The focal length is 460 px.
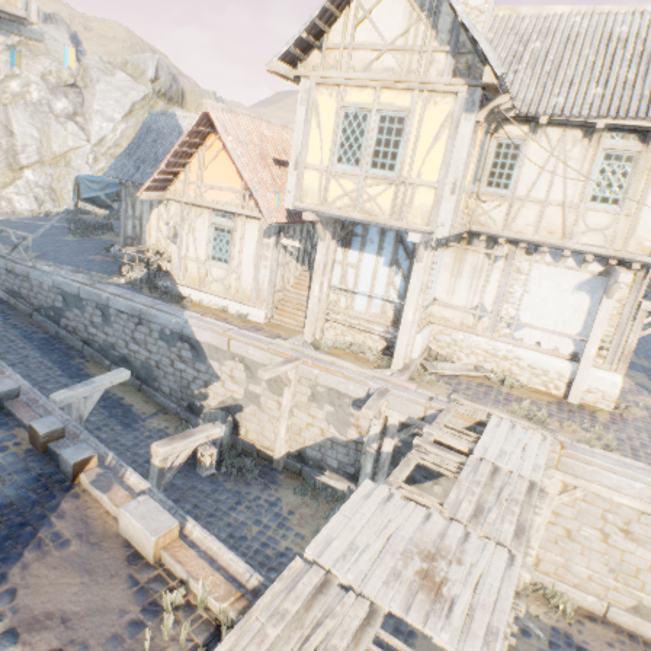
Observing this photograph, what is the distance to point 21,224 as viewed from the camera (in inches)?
924

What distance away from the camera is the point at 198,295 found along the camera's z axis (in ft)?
51.8

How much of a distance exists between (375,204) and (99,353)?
1117 cm

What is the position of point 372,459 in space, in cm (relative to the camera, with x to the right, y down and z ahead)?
(116, 339, 1205)

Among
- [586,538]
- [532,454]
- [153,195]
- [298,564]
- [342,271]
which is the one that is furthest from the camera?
[153,195]

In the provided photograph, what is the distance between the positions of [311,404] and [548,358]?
6694 millimetres

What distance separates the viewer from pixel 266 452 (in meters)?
13.6

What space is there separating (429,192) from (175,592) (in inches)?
340

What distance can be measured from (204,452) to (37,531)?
3.46 metres

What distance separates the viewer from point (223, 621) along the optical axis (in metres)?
5.30

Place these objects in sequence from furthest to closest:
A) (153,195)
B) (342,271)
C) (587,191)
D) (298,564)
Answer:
(153,195), (342,271), (587,191), (298,564)

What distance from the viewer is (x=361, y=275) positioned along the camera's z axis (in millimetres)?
13558

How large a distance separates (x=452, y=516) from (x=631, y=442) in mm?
6542

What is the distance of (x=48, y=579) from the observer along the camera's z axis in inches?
212

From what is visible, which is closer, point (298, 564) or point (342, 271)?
point (298, 564)

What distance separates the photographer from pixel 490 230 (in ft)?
41.7

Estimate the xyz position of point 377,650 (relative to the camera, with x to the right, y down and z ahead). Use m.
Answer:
(0.53, 3.47, 5.17)

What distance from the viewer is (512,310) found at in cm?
1358

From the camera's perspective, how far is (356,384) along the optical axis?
11866 mm

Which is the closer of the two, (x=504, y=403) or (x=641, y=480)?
(x=641, y=480)

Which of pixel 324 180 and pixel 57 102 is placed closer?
pixel 324 180

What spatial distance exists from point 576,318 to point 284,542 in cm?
952

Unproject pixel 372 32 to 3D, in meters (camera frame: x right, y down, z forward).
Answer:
(0.99, -6.32, 9.85)
